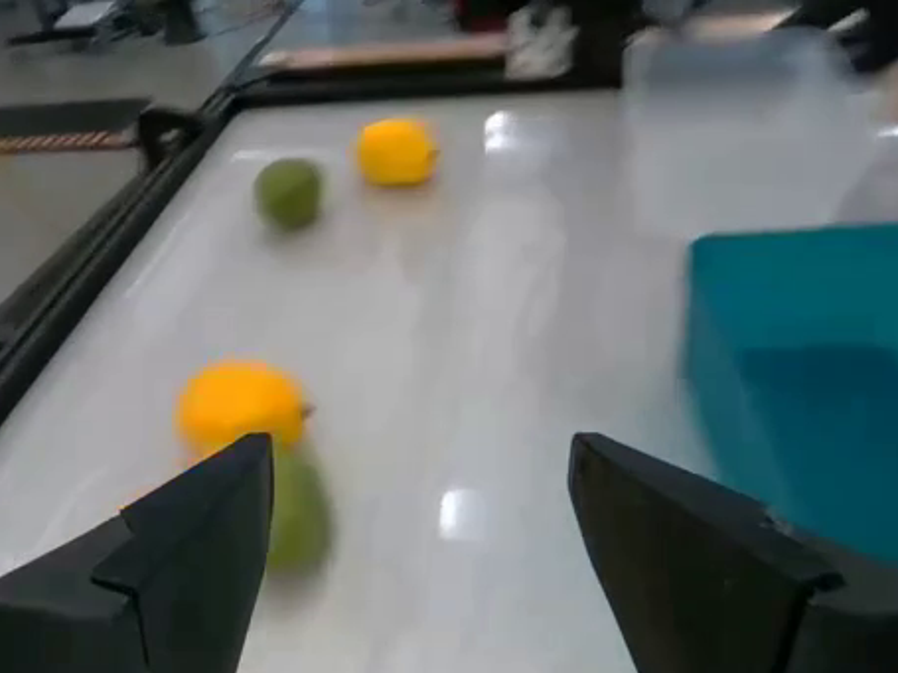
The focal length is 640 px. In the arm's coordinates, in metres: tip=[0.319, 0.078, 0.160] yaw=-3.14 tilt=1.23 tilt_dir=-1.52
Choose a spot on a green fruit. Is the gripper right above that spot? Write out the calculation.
Green fruit: pixel (289, 180)
Spot straight below the gripper: below the image
Error right in the image ≈ -0.083 m
Error up in the image ≈ 0.371 m
Image right, in the arm's axes = (cos(yaw), sin(yaw)) = (cos(-3.14), sin(-3.14)) = (-1.000, -0.002)
Image up, in the arm's axes = (-sin(yaw), cos(yaw)) = (0.002, -1.000)
Move = error right × image right + error up × image up = -0.083 × (-1.000, -0.002) + 0.371 × (0.002, -1.000) = (0.084, -0.371) m
Goal = tip + move = (0.319, 0.078) + (0.084, -0.371) = (0.403, -0.293) m
Distance to move = √(0.084² + (-0.371)²) = 0.380 m
Lined up (within 0.02 m)? 0.380 ≥ 0.02, so no
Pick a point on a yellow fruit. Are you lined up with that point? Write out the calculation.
Yellow fruit: pixel (393, 141)
Spot straight below the gripper: below the image
Error right in the image ≈ -0.005 m
Error up in the image ≈ 0.415 m
Image right, in the arm's axes = (cos(yaw), sin(yaw)) = (cos(-3.14), sin(-3.14)) = (-1.000, -0.002)
Image up, in the arm's axes = (-sin(yaw), cos(yaw)) = (0.002, -1.000)
Move = error right × image right + error up × image up = -0.005 × (-1.000, -0.002) + 0.415 × (0.002, -1.000) = (0.006, -0.415) m
Goal = tip + move = (0.319, 0.078) + (0.006, -0.415) = (0.325, -0.337) m
Distance to move = √(0.006² + (-0.415)²) = 0.415 m
Lined up (within 0.02 m)? 0.415 ≥ 0.02, so no
